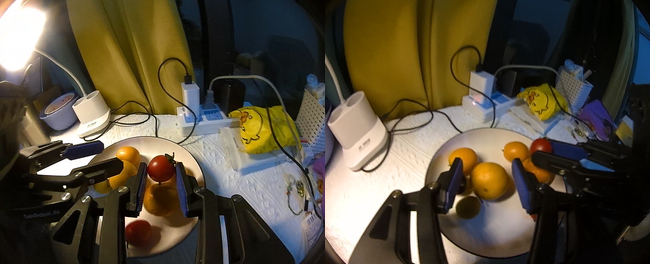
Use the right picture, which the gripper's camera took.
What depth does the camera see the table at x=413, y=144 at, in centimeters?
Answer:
The depth is 18.3 cm.
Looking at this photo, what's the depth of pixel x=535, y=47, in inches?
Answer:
I'd estimate 15.1 in.
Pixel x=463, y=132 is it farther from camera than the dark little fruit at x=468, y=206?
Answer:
yep
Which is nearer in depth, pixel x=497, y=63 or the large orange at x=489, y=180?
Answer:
Looks like the large orange at x=489, y=180.
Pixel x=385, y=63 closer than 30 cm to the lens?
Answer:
yep
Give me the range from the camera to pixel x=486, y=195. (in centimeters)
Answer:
Close to 12.0 cm.
